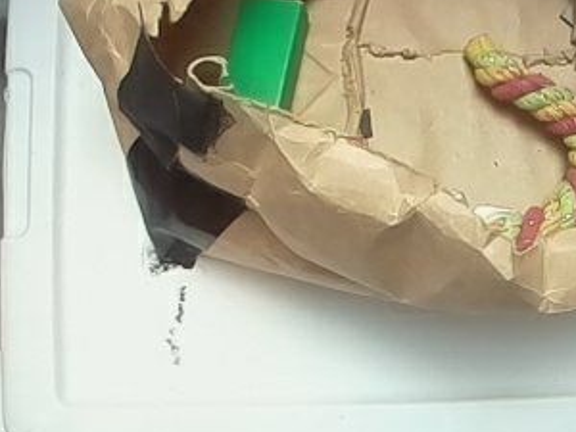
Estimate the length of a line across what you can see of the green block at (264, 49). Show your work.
Actual span ≈ 3.3 cm
Endpoints: (230, 43), (302, 57)
Span in the image = √((302 − 230)² + (57 − 43)²) = 73 px
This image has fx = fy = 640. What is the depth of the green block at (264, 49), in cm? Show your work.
Distance from the camera = focal length × actual span / span in the image = 640 × 3.3 / 73 = 28.9 cm
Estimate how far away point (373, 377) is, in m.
0.29
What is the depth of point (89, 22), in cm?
20.6
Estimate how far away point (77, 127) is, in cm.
29.8
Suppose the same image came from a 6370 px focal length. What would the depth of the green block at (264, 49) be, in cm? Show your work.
Distance from the camera = focal length × actual span / span in the image = 6370 × 3.3 / 73 = 288.0 cm
